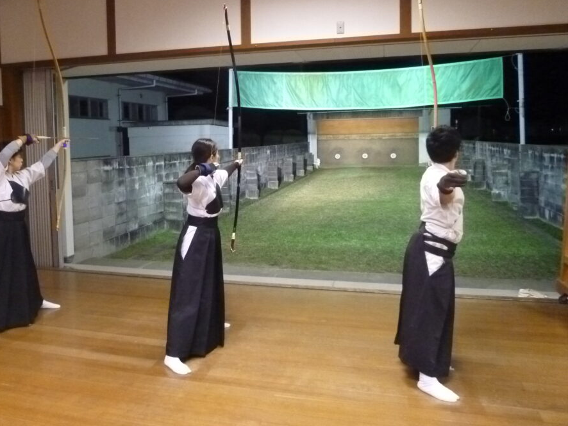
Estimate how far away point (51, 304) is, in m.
4.284
